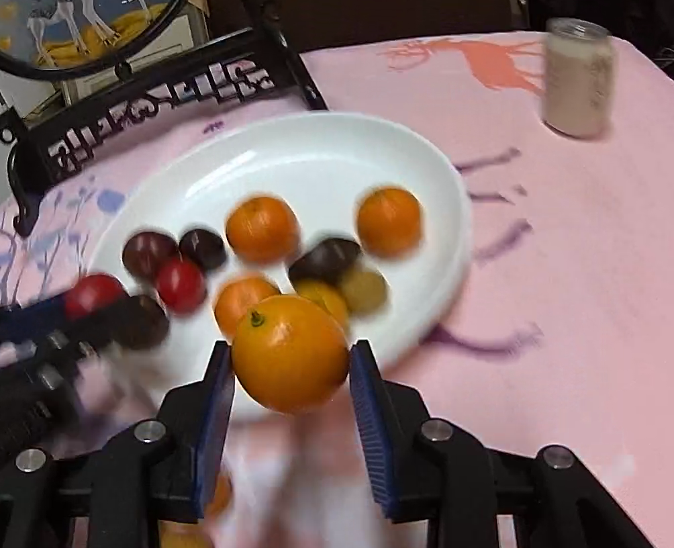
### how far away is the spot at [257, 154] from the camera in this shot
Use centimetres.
33.4 cm

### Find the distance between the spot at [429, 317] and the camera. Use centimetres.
18.2 cm

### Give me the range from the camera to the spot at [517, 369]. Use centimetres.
19.0 cm

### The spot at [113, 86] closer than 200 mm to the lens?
no

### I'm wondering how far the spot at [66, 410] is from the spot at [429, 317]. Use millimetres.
149 mm

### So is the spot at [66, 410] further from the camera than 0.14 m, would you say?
no

